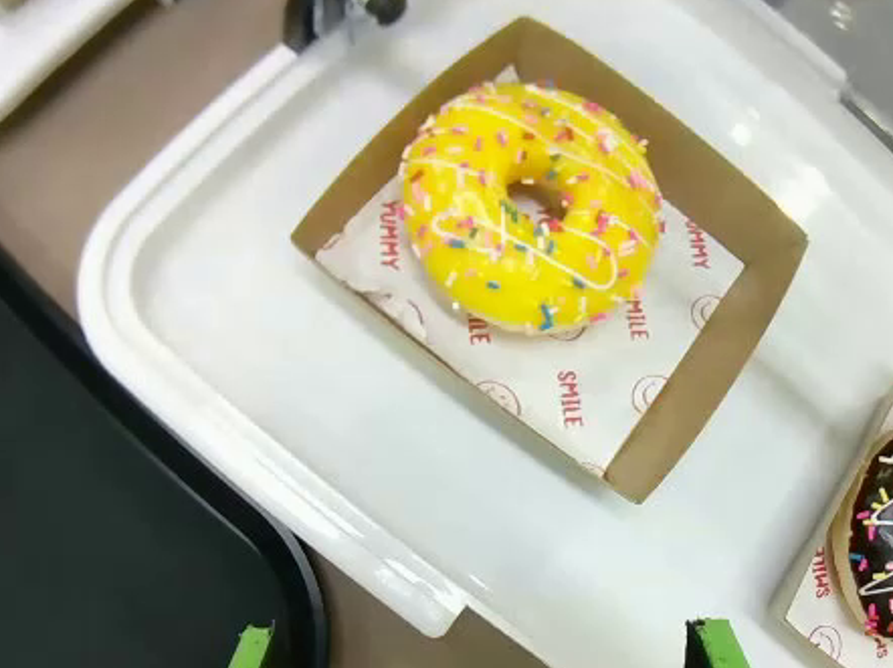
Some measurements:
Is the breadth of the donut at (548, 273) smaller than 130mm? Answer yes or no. yes
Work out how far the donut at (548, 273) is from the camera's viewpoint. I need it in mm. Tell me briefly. Looks like 232mm.
